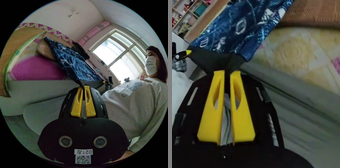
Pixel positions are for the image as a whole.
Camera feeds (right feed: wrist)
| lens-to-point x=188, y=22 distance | 2.57 meters |
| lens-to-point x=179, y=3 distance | 2.14 meters |
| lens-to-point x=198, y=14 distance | 2.63 meters |
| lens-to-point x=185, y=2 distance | 2.24 meters |
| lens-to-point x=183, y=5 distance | 2.25 meters |
